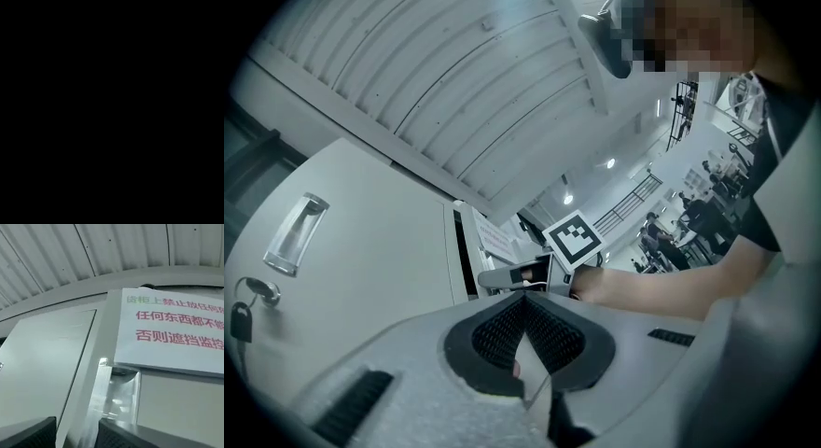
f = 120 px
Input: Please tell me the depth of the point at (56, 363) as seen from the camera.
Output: roughly 18.4 cm
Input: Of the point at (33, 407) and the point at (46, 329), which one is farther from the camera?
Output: the point at (46, 329)
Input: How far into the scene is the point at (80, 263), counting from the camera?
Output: roughly 116.8 cm
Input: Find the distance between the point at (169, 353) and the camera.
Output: roughly 15.4 cm
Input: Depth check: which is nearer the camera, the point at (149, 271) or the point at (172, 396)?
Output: the point at (172, 396)
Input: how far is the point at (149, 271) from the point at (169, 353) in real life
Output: roughly 114.1 cm
